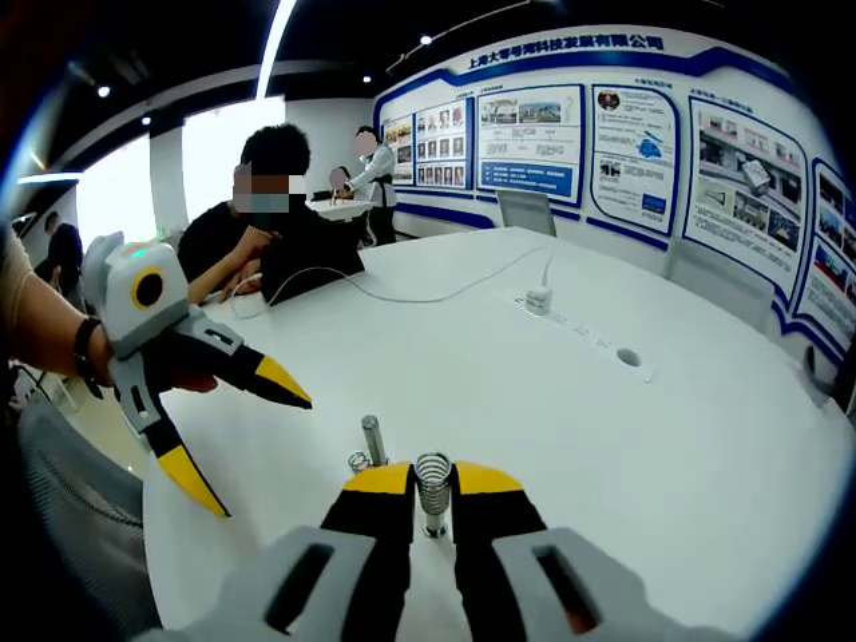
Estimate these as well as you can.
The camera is 0.203 m above the table.
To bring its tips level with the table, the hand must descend 0.085 m.
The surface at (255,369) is 0.093 m above the table.
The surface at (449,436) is 0.000 m above the table.
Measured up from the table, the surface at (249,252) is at 0.087 m.
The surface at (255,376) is 0.090 m above the table.
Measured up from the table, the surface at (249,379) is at 0.088 m.
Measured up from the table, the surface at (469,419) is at 0.000 m.
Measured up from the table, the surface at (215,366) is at 0.098 m.
